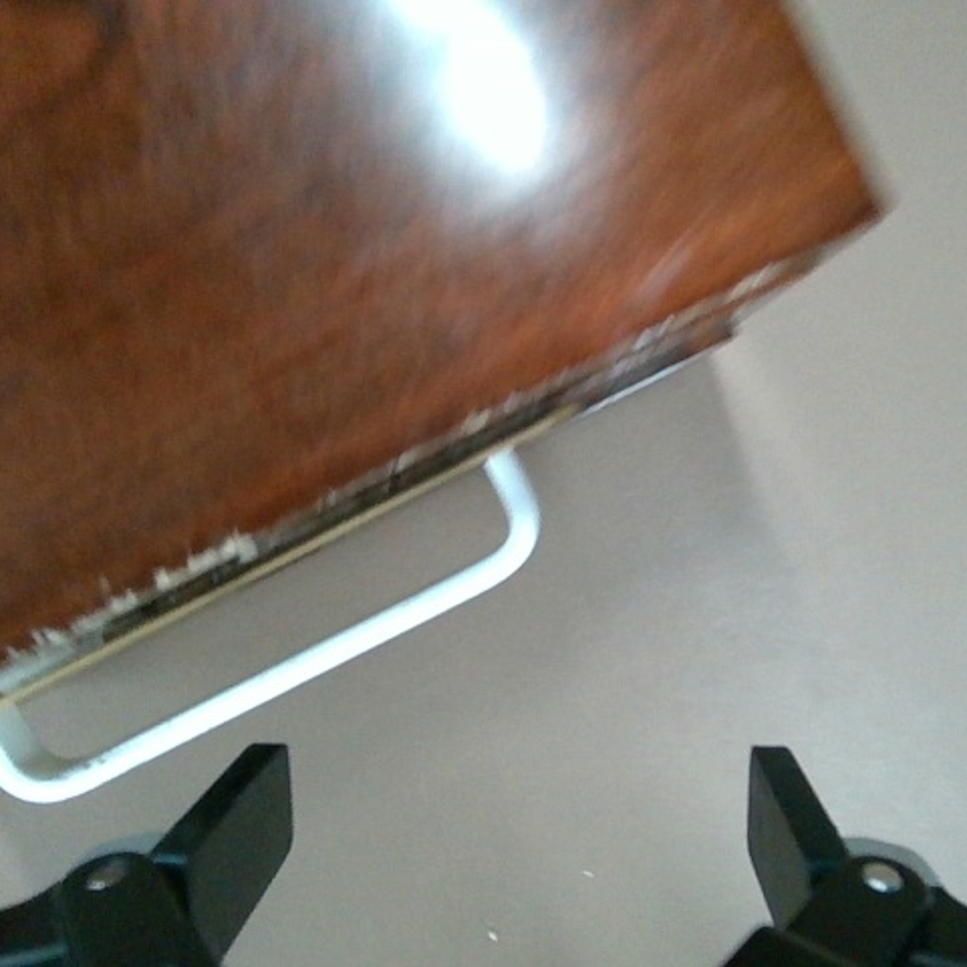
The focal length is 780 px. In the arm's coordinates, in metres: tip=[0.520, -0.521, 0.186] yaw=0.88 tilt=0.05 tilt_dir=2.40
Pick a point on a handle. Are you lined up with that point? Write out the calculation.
Handle: at (5, 744)
Where the gripper would land: (546, 609)
Error right in the image ≈ -0.141 m
Error up in the image ≈ -0.005 m
Image right, in the arm's axes = (cos(yaw), sin(yaw)) = (cos(0.88), sin(0.88)) = (0.637, 0.771)
Image up, in the arm's axes = (-sin(yaw), cos(yaw)) = (-0.771, 0.637)
Move = error right * image right + error up * image up = -0.141 * (0.637, 0.771) + (-0.005) * (-0.771, 0.637) = (-0.086, -0.112) m
Target = tip + move = (0.520, -0.521) + (-0.086, -0.112) = (0.434, -0.633) m
Distance to move = sqrt((-0.086)^2 + (-0.112)^2) = 0.141 m
Lined up (within 0.02 m)? 0.141 >= 0.02, so no
